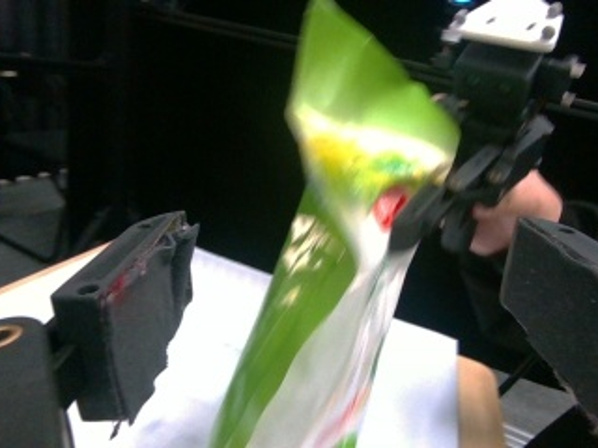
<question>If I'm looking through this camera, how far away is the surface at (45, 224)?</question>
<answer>193.2 cm</answer>
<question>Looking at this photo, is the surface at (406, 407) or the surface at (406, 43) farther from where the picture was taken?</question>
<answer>the surface at (406, 43)</answer>
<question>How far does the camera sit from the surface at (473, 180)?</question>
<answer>21.5 cm</answer>
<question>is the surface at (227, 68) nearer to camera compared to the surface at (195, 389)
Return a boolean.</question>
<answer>false</answer>
